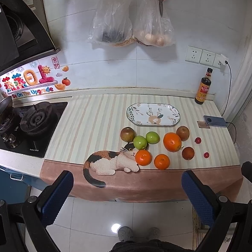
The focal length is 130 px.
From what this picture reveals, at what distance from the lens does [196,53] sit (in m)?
0.55

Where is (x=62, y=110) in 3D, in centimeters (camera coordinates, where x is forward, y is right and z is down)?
(73.9, -39.3, -9.8)

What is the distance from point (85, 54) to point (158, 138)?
569 millimetres

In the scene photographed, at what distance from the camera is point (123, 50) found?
59.6 cm

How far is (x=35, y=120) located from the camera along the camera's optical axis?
674mm

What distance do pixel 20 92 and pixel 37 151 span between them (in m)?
0.62

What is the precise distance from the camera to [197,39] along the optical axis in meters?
0.49

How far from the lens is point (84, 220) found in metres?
0.95

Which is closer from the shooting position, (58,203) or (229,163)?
(58,203)

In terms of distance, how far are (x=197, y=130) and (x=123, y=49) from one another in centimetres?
56.6

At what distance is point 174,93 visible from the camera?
2.535 feet

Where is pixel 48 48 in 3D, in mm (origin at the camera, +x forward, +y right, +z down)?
(487, -387, -392)

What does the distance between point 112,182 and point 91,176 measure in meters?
0.09

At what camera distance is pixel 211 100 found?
2.507 ft

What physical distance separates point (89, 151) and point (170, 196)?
0.41 m

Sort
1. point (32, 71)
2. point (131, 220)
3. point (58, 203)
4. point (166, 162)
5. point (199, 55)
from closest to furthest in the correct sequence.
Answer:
point (58, 203), point (166, 162), point (199, 55), point (32, 71), point (131, 220)

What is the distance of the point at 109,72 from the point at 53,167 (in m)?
0.58

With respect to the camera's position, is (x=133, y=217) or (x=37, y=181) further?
(x=133, y=217)

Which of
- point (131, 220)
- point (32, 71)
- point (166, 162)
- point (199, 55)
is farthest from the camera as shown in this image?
point (131, 220)

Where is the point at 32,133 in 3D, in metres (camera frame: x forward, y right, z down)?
(0.616, -0.536, 0.034)

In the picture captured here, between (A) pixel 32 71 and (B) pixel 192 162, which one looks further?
(A) pixel 32 71

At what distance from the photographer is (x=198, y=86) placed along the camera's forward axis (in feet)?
2.35

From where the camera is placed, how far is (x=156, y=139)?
1.781 feet
